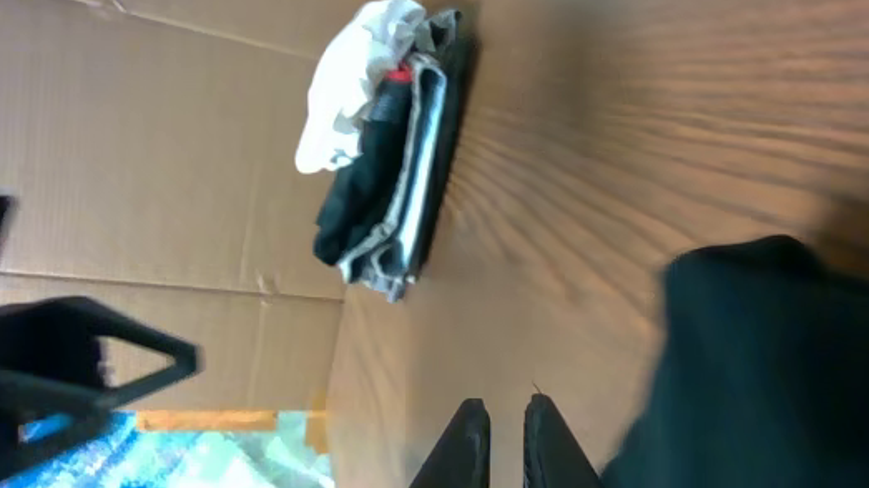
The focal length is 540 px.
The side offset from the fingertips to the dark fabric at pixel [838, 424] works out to 6 cm right.
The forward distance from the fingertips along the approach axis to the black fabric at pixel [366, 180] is 40 cm.
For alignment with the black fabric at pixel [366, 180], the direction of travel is left.
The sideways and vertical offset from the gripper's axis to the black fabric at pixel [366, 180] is 13 cm left and 8 cm down.
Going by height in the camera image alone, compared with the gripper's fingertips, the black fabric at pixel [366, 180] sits higher.
